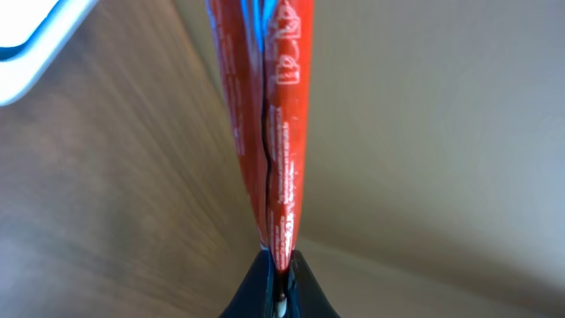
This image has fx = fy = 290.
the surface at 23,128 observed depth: 18.7 centimetres
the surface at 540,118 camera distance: 22.6 centimetres
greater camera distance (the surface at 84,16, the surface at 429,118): the surface at 429,118
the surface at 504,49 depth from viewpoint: 19.7 centimetres
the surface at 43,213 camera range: 21.1 centimetres
